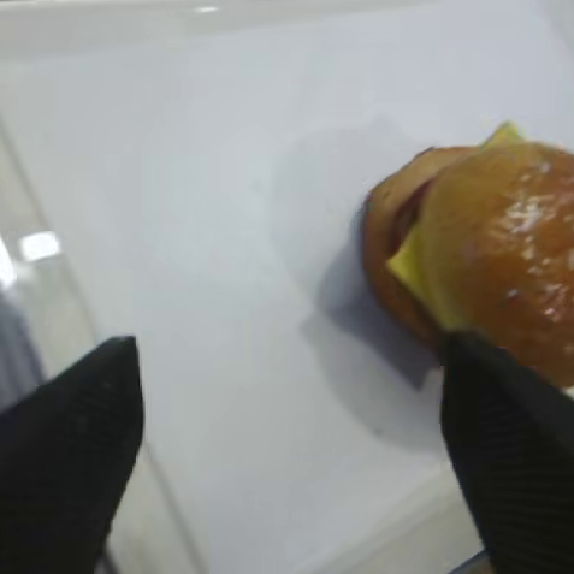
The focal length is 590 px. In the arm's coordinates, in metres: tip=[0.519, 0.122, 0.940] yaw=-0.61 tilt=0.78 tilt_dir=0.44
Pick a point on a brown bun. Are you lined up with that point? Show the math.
Brown bun: pixel (389, 197)
Going straight down, the gripper lands at: (169, 411)
Error right in the picture ~ 0.077 m
Error up in the picture ~ 0.082 m
Picture right, in the arm's axes = (cos(yaw), sin(yaw)) = (cos(-0.61), sin(-0.61)) = (0.820, -0.573)
Picture up, in the arm's axes = (-sin(yaw), cos(yaw)) = (0.573, 0.820)
Move = error right * picture right + error up * picture up = 0.077 * (0.820, -0.573) + 0.082 * (0.573, 0.820) = (0.110, 0.023) m
Goal = tip + move = (0.519, 0.122) + (0.110, 0.023) = (0.629, 0.145) m
Length of the move = sqrt(0.110**2 + 0.023**2) = 0.112 m
Lined up (within 0.02 m)? 0.112 >= 0.02, so no
